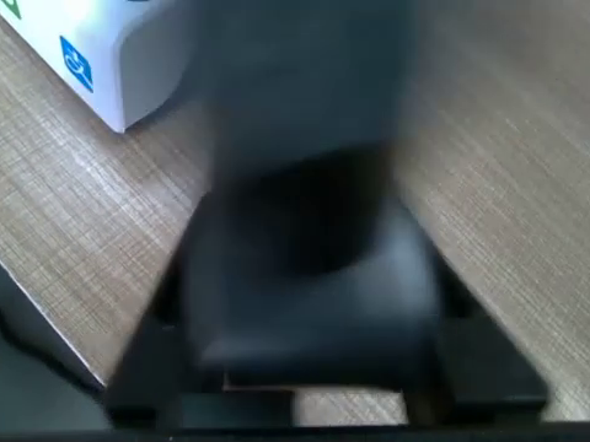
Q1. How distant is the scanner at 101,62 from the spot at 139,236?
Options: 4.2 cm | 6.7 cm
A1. 6.7 cm

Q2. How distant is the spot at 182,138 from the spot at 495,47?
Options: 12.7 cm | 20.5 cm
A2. 20.5 cm

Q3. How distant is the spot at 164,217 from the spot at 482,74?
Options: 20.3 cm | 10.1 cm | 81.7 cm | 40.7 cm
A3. 20.3 cm

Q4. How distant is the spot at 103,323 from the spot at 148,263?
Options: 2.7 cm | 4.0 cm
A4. 2.7 cm

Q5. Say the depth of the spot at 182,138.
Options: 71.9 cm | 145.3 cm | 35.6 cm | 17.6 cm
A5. 17.6 cm

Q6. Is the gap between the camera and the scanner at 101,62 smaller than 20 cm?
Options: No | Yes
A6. Yes

